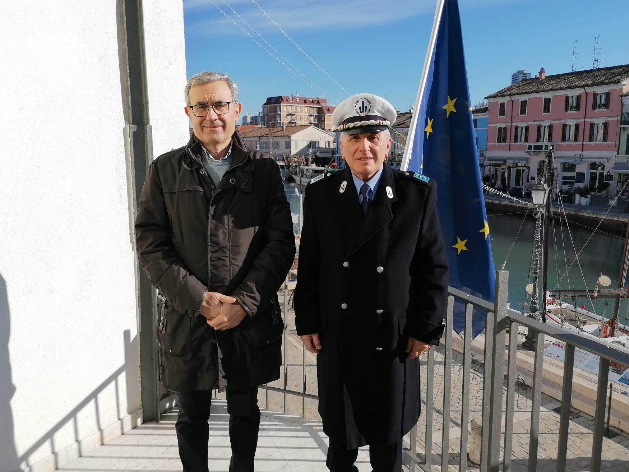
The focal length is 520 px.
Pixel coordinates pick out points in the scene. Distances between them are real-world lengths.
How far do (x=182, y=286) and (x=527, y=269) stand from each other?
2875 cm

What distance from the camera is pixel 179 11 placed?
9.78 feet

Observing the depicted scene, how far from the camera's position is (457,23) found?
3269 mm

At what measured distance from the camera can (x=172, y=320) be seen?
2.04 m

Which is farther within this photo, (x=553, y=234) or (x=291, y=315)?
(x=553, y=234)

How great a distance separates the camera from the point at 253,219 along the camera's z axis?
2.06 m

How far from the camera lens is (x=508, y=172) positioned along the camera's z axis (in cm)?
4564

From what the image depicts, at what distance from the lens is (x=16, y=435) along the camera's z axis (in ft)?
7.76

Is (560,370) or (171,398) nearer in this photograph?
(171,398)

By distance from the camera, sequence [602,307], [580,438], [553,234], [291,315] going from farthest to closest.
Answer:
[553,234]
[602,307]
[291,315]
[580,438]

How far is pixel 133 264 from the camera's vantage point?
2844 millimetres

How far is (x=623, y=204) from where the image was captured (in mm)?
34309

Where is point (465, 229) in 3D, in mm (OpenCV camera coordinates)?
(897, -37, 3102)

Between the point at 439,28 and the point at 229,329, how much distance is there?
234cm

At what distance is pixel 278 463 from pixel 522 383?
10.2m

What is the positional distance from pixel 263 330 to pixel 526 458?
8767 millimetres

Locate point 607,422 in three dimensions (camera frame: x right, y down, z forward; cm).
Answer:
(517, 329, 928)

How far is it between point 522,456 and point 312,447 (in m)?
7.12

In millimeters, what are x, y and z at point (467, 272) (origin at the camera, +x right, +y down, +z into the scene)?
(887, 214, 3033)

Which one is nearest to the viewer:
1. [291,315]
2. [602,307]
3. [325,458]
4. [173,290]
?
[173,290]

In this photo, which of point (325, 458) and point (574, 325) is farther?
point (574, 325)

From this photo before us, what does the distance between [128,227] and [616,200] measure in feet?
128

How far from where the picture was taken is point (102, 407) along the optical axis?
278 cm
